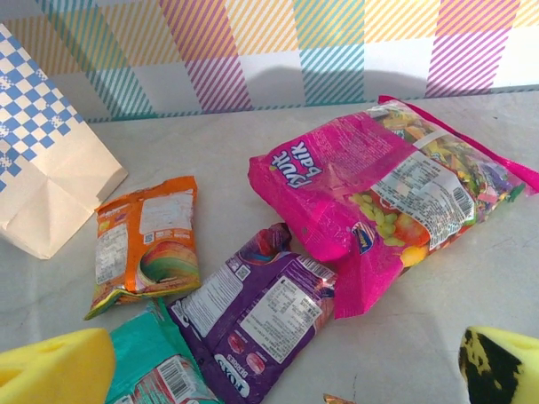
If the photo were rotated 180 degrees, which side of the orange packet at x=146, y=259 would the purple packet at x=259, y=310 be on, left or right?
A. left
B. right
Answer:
A
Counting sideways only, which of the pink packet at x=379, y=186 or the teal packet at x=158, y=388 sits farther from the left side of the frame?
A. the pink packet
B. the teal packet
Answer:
A
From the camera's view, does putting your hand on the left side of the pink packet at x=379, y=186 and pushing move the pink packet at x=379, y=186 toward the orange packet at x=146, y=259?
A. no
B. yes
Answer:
A
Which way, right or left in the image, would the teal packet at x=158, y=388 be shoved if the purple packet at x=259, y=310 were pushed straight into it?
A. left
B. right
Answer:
A
